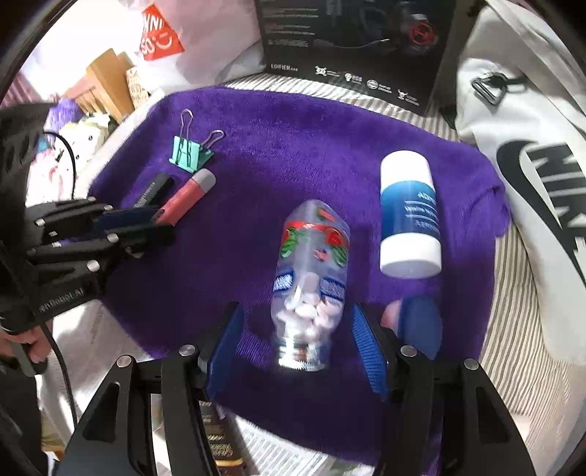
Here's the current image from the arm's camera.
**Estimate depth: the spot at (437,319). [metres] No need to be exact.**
Somewhere near 0.09 metres.

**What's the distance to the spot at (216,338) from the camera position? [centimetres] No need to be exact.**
I'd say 8 centimetres.

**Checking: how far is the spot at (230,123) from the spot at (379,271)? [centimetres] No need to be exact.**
Approximately 19 centimetres.

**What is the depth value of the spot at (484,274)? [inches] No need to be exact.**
Around 4 inches.

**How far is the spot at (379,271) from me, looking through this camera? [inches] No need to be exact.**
About 5 inches from the camera.

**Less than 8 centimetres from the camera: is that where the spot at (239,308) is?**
No

